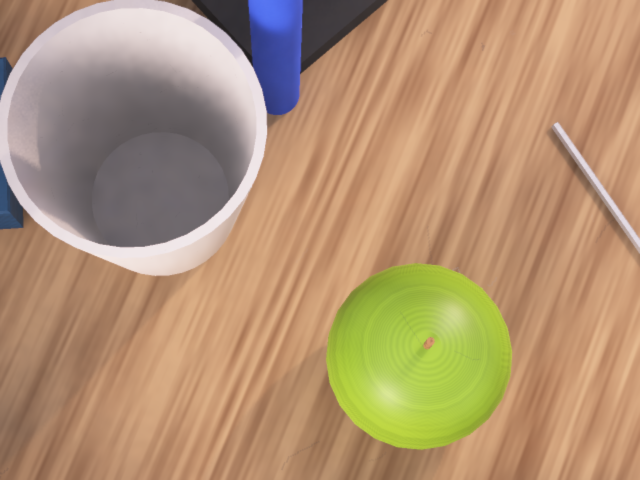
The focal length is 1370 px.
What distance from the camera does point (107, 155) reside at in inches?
19.19

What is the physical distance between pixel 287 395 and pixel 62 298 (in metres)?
0.086

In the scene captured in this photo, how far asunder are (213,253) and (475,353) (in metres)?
0.105

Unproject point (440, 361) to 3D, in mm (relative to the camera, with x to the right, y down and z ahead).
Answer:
(37, 38, 425)

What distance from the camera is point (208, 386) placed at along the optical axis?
47.7 centimetres

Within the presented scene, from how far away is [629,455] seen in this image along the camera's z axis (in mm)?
476

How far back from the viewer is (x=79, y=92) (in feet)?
1.438

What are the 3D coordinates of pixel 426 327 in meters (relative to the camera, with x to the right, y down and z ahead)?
(0.033, 0.027, 0.427)

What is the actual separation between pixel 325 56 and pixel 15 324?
0.484 ft

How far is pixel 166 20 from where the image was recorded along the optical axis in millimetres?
409

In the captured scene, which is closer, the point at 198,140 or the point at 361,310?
the point at 361,310

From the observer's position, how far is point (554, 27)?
0.507 meters

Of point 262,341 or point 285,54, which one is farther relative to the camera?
point 262,341

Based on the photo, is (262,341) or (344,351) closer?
(344,351)

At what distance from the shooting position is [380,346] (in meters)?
0.427

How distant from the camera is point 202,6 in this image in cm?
49.7

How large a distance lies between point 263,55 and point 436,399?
12.2 centimetres

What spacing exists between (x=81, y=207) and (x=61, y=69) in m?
0.064

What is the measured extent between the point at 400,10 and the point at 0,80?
0.147 m

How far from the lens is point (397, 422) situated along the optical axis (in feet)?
1.413

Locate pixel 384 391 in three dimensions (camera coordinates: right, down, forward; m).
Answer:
(0.020, 0.047, 0.427)
